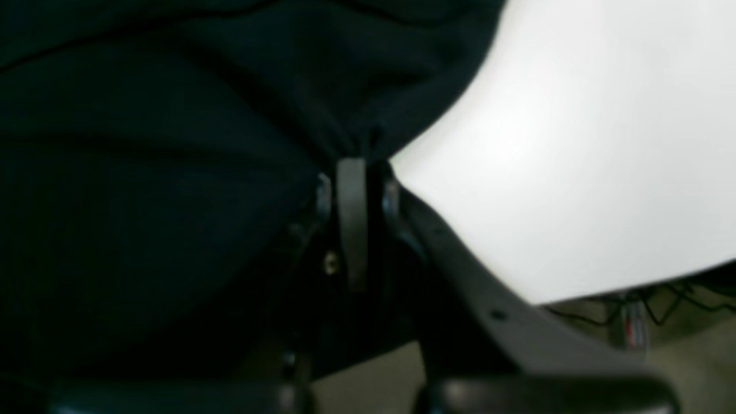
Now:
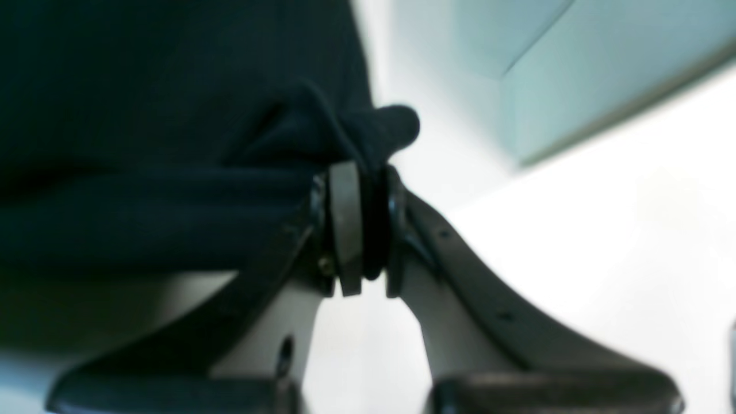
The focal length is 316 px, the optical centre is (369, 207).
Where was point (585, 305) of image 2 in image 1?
out of view
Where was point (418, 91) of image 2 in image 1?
out of view
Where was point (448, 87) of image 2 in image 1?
out of view
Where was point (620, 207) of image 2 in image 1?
out of view
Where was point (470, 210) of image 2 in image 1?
out of view
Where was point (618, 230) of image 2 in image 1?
out of view
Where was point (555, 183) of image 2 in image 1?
out of view
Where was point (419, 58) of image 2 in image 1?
out of view
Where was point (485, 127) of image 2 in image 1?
out of view
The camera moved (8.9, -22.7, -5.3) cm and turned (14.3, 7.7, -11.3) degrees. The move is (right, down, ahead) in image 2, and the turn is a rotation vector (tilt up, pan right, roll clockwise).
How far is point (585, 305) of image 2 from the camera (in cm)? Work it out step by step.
In image 1: out of view, so can't triangulate
Estimated depth: about 29.9 cm
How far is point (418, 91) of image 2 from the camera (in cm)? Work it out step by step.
In image 1: out of view, so can't triangulate
Estimated depth: about 29.5 cm
